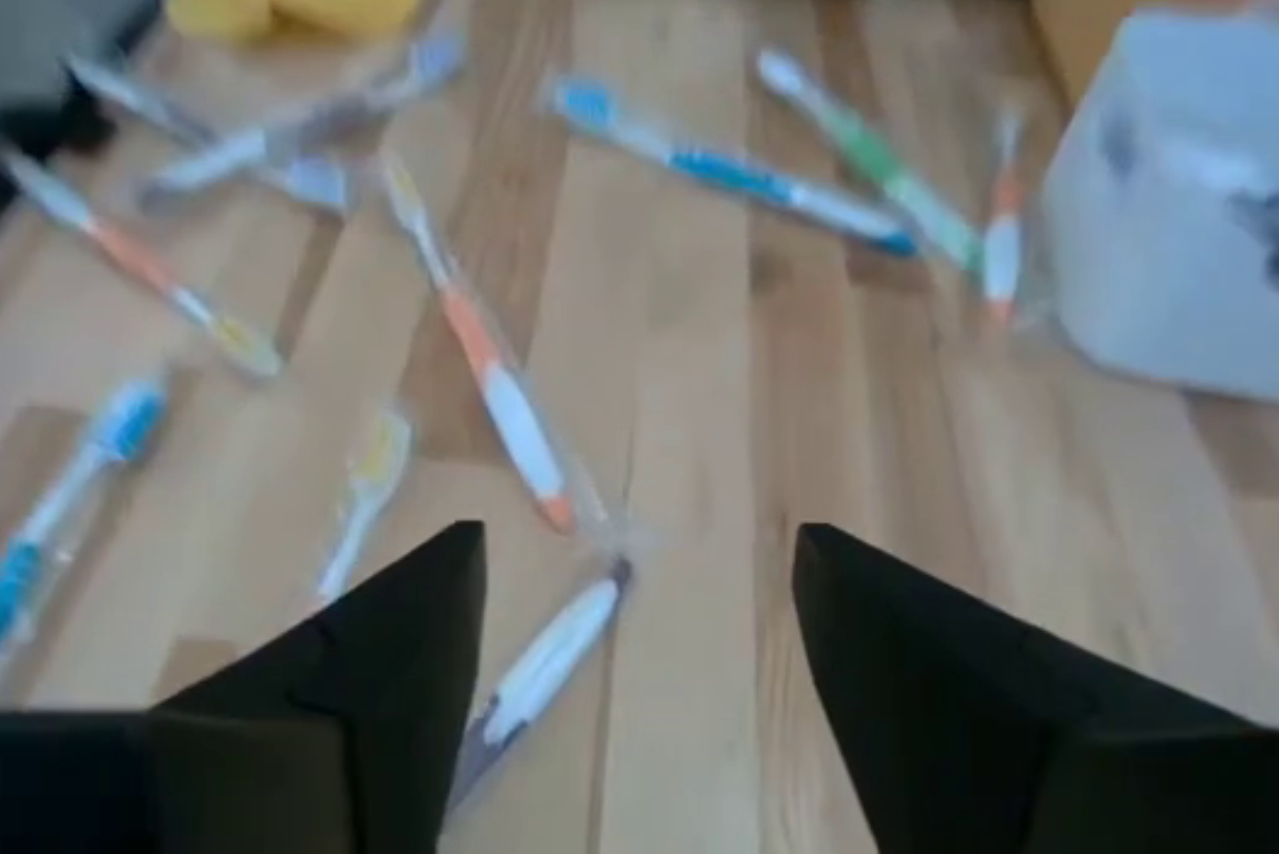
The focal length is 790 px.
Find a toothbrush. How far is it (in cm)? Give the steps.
Location: (584, 103)
Edge pixels: (552, 90), (913, 252)
Span in pixels = √((913 − 552)² + (252 − 90)²) = 396 px
Physical span ≈ 19.3 cm
Distance = focal length × physical span ÷ span in pixels = 790 × 19.3 ÷ 396 = 38.5 cm
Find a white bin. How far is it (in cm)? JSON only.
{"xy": [1202, 281], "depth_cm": 27.8}
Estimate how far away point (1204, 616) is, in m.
0.262
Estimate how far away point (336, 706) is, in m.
0.059
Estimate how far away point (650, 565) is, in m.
0.262
